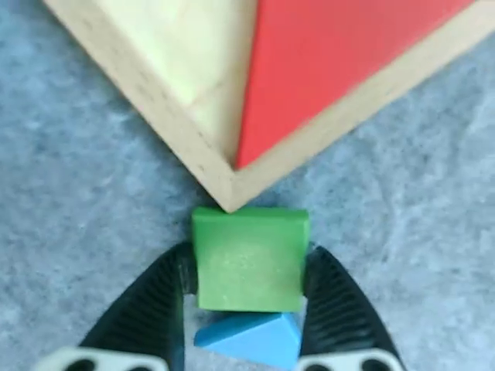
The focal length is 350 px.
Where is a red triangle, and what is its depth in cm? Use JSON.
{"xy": [317, 48], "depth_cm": 8.5}
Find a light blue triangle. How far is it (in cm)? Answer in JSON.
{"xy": [260, 338], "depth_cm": 12.0}
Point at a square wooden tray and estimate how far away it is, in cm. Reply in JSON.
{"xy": [174, 54], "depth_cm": 9.2}
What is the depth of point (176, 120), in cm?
9.2
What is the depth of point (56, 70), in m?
0.10
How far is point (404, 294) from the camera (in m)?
0.12
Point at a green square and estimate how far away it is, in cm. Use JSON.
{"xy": [250, 250], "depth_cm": 10.3}
